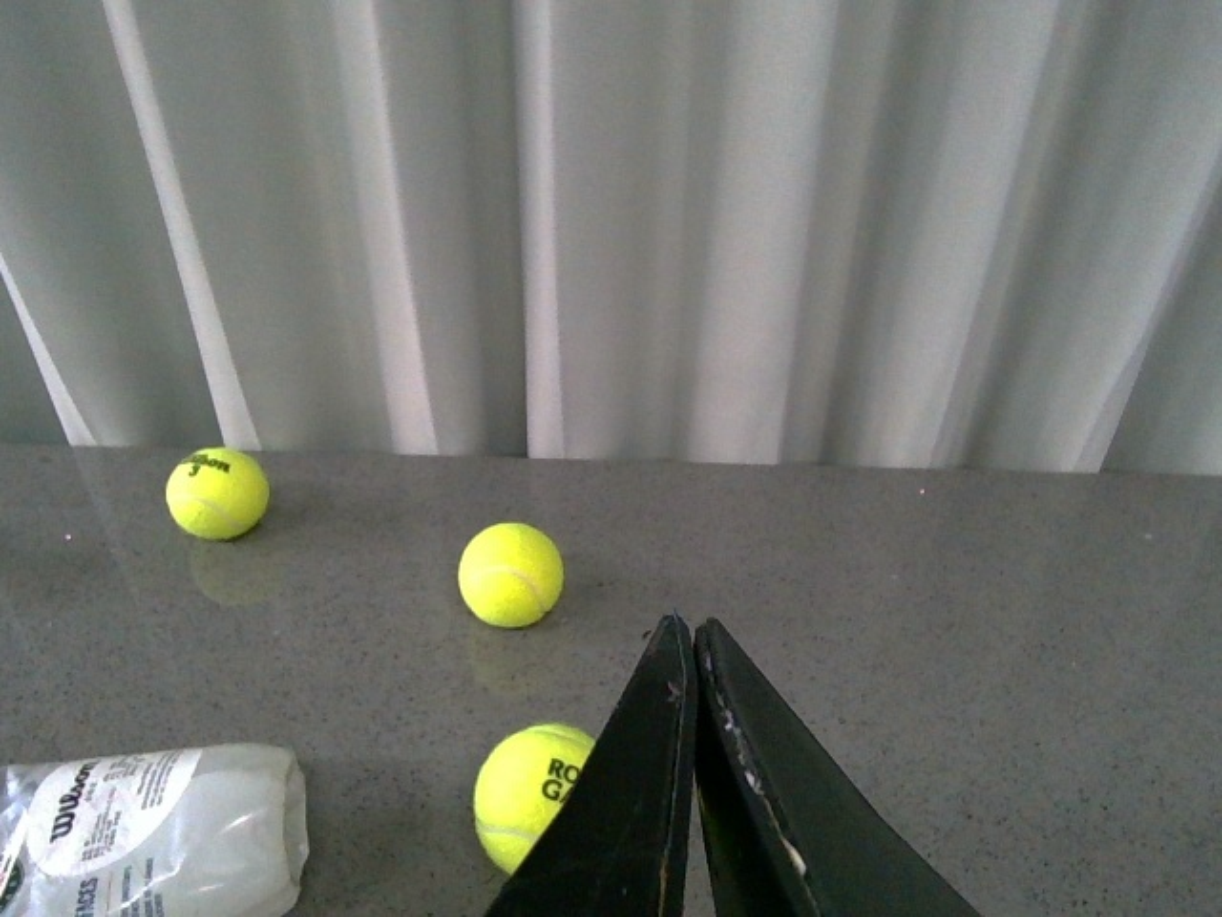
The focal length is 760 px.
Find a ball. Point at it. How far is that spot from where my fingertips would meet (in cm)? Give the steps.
Where the fingertips would meet: pixel (671, 638), depth ≈ 10.0 cm
Ball: pixel (527, 774), depth ≈ 33.2 cm
Ahead = object depth - fingertip depth = 33.2 - 10.0 = 23.2 cm
Right of the fingertips ≈ -4.5 cm
Down from the fingertips ≈ 11.2 cm
Total distance = √(ahead² + right² + down²) = √(23.2² + (-4.5)² + 11.2²) = 26.2 cm
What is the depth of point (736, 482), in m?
0.675
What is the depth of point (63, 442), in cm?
71.9
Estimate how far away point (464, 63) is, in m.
0.557
